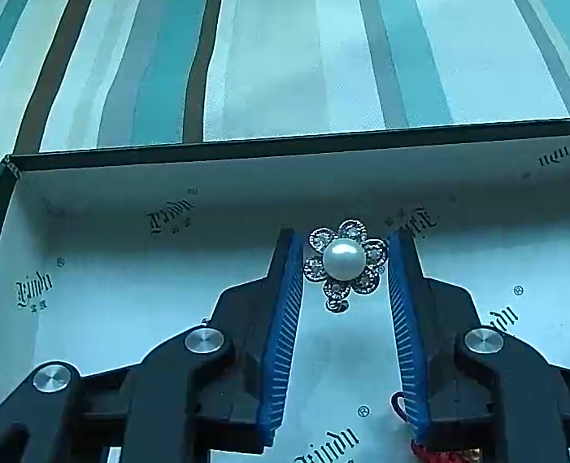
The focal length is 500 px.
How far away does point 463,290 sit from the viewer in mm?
100

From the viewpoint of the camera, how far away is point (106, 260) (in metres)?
0.17

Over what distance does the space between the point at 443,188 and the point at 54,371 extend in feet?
0.40

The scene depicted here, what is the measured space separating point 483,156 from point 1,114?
22.5cm

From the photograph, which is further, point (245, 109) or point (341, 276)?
point (245, 109)

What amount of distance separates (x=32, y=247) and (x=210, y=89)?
9.5cm

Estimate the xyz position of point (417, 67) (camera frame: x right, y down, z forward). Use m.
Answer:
(0.054, -0.066, 0.189)

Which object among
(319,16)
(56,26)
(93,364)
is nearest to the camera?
(93,364)

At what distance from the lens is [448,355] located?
82 mm

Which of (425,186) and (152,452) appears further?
(425,186)

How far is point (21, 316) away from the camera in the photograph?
15.0cm

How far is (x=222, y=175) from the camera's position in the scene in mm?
147

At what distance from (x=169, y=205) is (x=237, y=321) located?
0.248 feet

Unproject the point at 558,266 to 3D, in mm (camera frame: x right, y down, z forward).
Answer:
(88, 15, 147)

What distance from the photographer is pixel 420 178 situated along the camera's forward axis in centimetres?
14.9

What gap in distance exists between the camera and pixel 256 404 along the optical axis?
0.08 m

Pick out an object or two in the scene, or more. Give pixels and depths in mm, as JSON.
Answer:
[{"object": "shallow white box", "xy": [184, 168], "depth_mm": 145}, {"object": "pearl flower brooch", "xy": [345, 265], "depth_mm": 127}]

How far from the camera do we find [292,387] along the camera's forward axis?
14.3 cm
